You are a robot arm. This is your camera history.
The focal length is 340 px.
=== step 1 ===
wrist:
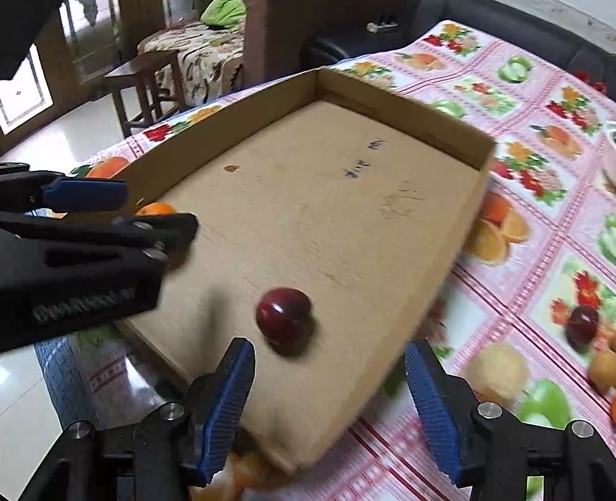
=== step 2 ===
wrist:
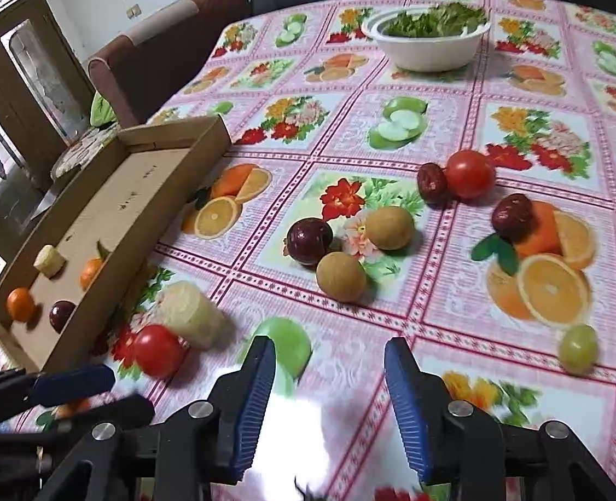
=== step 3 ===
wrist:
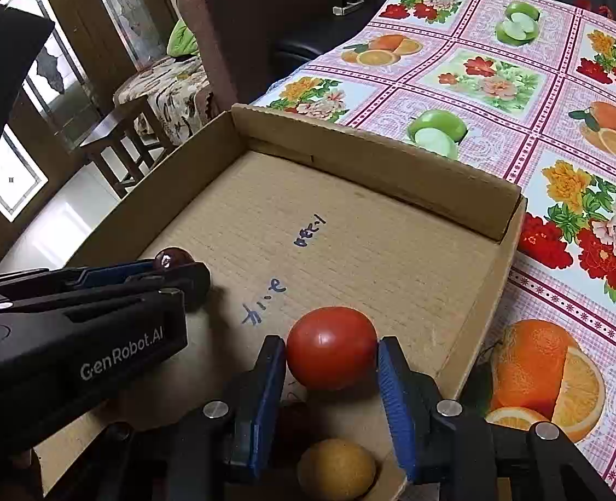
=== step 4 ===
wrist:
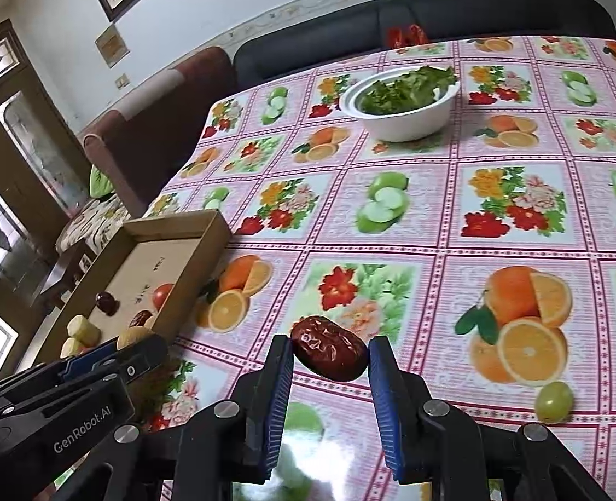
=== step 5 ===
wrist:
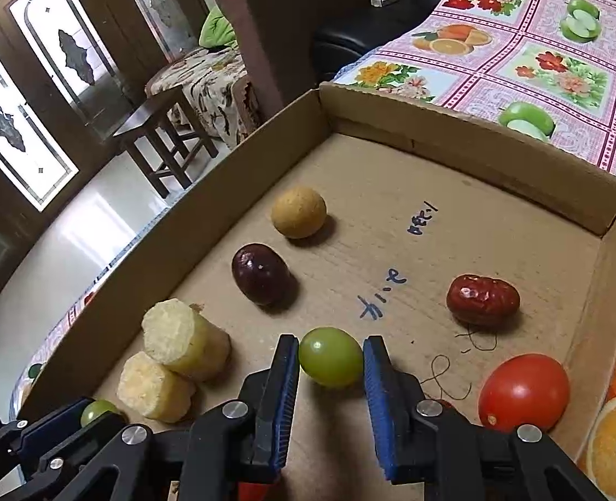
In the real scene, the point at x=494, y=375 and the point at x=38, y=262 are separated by 116in, point to point.
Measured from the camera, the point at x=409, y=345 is 5in away.
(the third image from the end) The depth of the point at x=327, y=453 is 4in.
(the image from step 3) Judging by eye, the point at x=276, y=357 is 4in from the camera.
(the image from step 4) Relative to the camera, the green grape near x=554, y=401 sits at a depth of 5in.
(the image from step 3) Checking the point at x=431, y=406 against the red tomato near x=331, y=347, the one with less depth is the point at x=431, y=406.
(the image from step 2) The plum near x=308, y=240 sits 8in from the camera.
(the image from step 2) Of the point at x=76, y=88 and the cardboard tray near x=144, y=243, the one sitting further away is the point at x=76, y=88.
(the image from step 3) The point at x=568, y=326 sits 5in from the camera.
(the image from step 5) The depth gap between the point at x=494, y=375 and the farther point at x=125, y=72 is 86in.
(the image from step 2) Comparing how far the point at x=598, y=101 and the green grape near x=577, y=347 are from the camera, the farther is the point at x=598, y=101.
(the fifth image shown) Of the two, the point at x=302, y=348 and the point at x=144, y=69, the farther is the point at x=144, y=69.
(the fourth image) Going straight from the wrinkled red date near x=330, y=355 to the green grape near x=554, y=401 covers 5in.
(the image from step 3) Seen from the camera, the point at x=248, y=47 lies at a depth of 43in.
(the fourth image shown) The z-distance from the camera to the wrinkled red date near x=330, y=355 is 4in.
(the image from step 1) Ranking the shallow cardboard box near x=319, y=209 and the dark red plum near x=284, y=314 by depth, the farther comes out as the shallow cardboard box.
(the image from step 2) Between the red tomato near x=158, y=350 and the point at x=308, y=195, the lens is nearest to the red tomato near x=158, y=350.
